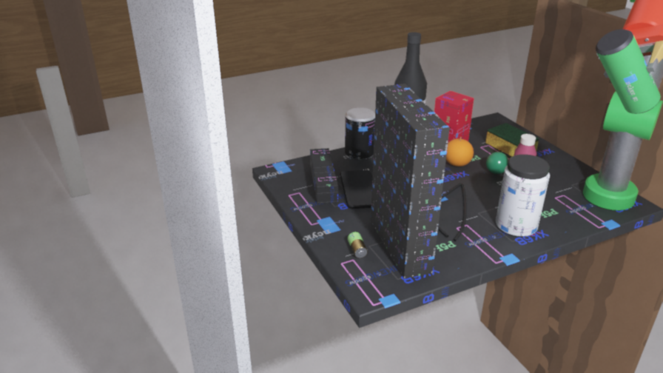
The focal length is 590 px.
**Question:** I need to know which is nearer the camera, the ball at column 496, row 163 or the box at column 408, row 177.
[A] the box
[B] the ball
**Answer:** [A] the box

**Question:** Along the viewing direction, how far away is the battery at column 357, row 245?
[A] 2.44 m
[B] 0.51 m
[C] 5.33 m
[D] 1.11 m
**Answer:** [D] 1.11 m

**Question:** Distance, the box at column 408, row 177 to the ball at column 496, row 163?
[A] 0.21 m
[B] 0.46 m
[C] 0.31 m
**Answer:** [B] 0.46 m

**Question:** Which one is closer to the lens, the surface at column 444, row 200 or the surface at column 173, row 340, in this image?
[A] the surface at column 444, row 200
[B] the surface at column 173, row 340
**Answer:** [A] the surface at column 444, row 200

